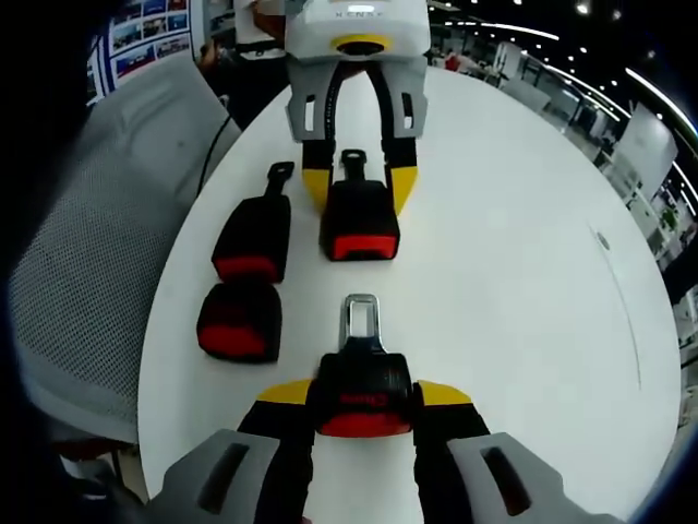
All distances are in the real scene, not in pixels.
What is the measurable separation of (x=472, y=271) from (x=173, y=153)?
0.374 m

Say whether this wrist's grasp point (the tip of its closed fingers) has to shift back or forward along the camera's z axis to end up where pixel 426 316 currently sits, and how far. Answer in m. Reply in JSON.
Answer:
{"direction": "forward", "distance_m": 0.033}

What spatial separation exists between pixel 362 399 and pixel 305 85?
7.65 inches

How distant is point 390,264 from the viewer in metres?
0.180

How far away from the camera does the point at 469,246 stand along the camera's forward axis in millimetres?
195

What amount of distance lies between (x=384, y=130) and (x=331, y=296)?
0.132m

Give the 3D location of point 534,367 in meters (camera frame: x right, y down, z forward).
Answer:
(0.148, 0.080, 0.135)

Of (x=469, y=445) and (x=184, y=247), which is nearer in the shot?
(x=469, y=445)

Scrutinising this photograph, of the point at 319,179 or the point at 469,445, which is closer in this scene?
the point at 469,445

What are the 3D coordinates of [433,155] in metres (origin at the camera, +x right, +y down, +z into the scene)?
(0.107, -0.157, 0.278)

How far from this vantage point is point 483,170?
0.271 m

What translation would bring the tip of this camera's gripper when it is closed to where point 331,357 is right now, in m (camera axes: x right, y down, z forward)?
(-0.017, -0.014, -0.005)

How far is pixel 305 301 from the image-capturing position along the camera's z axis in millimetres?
160

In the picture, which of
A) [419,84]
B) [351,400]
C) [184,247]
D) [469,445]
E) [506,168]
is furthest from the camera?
[506,168]

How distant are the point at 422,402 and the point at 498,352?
101mm

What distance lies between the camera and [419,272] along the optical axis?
0.583 feet

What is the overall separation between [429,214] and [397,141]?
3.29 inches

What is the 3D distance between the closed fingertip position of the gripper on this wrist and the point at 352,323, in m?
0.038

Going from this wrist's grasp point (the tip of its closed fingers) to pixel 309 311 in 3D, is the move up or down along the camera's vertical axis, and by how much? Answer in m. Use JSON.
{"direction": "up", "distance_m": 0.033}

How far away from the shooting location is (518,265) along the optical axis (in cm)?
18.7

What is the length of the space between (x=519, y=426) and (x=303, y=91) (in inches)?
11.43

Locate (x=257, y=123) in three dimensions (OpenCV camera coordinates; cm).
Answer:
(-17.4, -26.0, 32.6)

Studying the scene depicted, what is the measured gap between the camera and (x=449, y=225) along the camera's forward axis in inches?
8.15

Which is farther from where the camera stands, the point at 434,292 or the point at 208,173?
the point at 208,173

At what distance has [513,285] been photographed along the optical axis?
17.5 cm

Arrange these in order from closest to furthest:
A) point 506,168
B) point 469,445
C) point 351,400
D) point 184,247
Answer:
point 469,445
point 351,400
point 184,247
point 506,168

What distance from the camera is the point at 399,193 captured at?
17.9 cm
